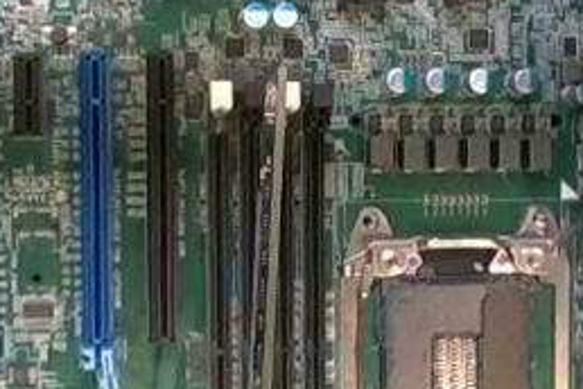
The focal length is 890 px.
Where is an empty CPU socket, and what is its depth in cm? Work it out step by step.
Position in the image: (459, 362)
Edge pixels: (344, 365), (566, 362)
Span in the image = √((566 − 344)² + (365 − 362)²) = 222 px
True span ≈ 7.4 cm
Distance from the camera = focal length × true span ÷ span in the image = 890 × 7.4 ÷ 222 = 29.7 cm
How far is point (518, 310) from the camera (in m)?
0.289
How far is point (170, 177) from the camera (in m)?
0.276
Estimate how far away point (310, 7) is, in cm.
28.5
